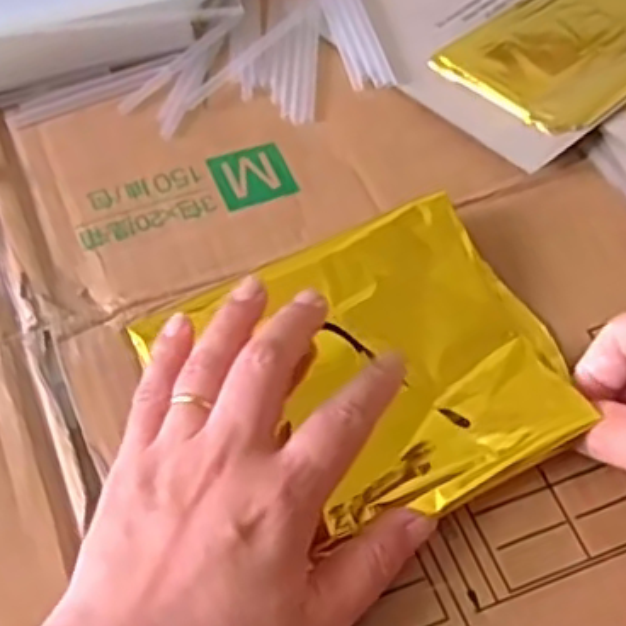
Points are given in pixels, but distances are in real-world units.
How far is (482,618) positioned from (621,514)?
0.221 feet

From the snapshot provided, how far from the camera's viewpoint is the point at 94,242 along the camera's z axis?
16.08 inches

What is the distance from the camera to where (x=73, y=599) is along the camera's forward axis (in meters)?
0.286

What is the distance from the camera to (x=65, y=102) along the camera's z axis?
45.4cm

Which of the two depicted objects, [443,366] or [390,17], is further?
[390,17]

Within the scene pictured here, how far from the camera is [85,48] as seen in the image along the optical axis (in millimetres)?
453

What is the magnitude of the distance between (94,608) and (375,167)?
23.6cm

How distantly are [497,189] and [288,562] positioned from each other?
0.205m

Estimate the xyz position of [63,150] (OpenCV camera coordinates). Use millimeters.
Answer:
(-114, -74, 437)

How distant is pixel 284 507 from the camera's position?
29.6 cm

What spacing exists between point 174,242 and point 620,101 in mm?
210

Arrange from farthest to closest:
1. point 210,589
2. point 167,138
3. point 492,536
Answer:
point 167,138, point 492,536, point 210,589

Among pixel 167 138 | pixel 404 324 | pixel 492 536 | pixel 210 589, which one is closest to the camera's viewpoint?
pixel 210 589

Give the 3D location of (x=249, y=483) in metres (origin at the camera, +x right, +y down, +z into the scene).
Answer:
(-0.020, 0.054, 0.298)

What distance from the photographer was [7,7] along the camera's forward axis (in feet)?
1.479

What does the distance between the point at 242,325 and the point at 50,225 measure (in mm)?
121

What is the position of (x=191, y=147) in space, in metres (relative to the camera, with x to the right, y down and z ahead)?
(-0.056, -0.076, 0.441)

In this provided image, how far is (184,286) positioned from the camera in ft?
1.295

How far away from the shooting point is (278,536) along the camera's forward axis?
0.293 m

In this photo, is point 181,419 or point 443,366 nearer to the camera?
point 181,419

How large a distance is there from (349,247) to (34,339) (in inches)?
5.19

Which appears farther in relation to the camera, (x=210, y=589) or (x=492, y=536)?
(x=492, y=536)

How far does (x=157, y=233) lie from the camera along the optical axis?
16.15 inches
